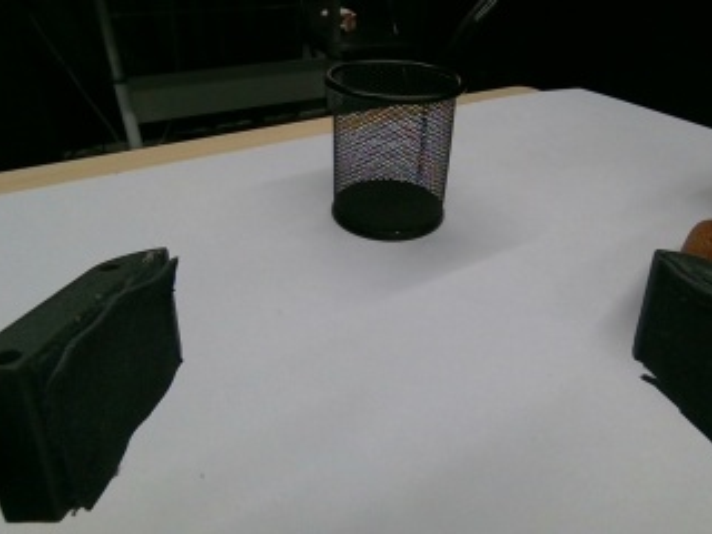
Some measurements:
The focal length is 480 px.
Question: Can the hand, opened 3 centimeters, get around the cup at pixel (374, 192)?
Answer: No.

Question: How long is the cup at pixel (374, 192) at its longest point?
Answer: 12.7 centimeters.

